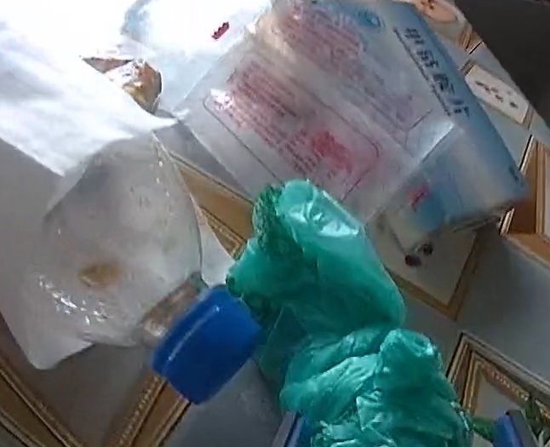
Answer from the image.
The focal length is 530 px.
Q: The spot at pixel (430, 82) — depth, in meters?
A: 0.241 meters
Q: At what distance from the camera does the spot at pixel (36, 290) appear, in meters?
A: 0.130 meters
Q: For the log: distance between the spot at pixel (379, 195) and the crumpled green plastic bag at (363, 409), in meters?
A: 0.113 meters
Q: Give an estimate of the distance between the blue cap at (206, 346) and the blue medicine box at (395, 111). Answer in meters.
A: 0.135 meters
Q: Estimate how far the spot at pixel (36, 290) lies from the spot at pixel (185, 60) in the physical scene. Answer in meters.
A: 0.206 meters
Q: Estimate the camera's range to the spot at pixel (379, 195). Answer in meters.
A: 0.205 meters
